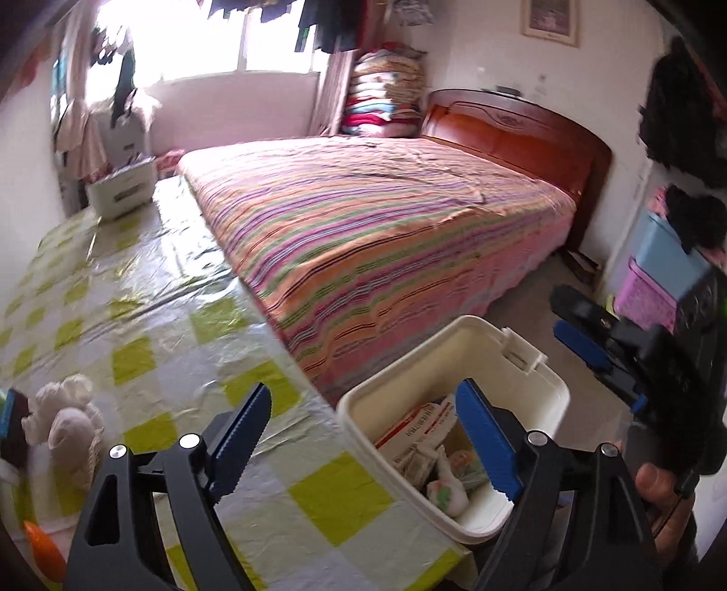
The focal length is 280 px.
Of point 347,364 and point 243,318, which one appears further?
point 347,364

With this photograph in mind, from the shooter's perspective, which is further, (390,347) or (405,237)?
(390,347)

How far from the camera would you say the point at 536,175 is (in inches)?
61.92

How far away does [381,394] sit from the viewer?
0.814 ft

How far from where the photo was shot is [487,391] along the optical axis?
0.336m

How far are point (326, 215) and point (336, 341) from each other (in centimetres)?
23.3

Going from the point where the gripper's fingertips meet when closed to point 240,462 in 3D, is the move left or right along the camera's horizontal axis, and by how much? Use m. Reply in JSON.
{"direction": "left", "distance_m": 0.041}

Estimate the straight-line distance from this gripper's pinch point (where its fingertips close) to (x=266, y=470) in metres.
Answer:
0.120

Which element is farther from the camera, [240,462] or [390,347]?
[390,347]

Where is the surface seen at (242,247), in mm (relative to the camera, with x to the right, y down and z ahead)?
(-211, -106, 448)

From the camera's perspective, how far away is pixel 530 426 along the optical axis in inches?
11.04

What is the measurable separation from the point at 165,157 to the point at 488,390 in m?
2.520

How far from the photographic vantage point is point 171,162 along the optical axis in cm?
160.9

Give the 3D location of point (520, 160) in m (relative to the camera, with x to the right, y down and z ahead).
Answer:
(1.179, -1.107, 1.627)

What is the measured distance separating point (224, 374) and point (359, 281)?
0.253 m

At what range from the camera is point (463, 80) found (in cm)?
175.6

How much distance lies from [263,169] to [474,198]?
66.8 cm

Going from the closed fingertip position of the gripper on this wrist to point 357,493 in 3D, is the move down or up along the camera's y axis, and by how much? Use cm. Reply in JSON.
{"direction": "down", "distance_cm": 9.8}

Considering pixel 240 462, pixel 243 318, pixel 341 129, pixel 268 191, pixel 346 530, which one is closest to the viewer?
pixel 240 462

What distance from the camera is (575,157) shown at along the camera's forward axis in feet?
4.311

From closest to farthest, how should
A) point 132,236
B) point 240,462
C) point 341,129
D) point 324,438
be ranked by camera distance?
point 240,462 < point 324,438 < point 132,236 < point 341,129

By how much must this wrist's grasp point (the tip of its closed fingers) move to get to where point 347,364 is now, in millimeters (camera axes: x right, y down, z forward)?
(-28, 65, 360)

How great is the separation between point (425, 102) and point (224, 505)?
3.040 meters

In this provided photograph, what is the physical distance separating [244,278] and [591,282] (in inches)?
78.46

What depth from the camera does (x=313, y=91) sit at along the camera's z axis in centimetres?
226.7

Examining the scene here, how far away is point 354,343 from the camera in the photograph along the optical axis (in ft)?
1.554

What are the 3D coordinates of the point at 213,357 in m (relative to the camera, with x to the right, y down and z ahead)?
(-0.148, 0.048, 0.245)
